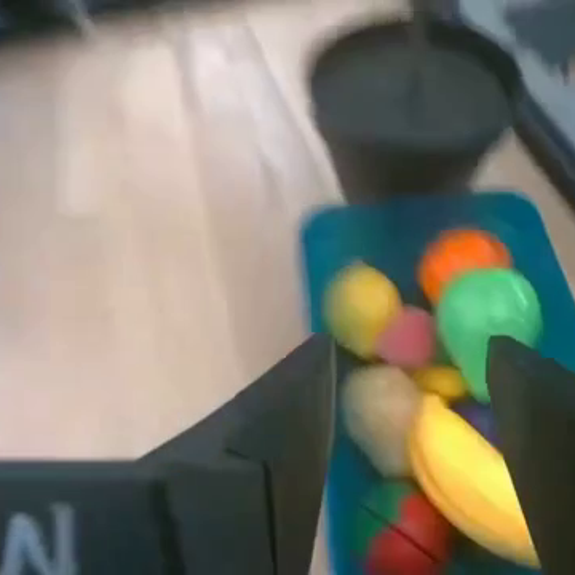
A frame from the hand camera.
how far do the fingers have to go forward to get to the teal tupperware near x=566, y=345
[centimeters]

approximately 12.6 centimeters

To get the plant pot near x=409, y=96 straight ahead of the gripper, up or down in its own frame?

up

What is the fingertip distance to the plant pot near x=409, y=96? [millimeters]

approximately 232 millimeters

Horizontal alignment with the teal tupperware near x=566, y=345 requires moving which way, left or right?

right

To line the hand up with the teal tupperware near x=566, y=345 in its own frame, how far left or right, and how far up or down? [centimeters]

8.8 centimeters to the right, 5.9 centimeters down

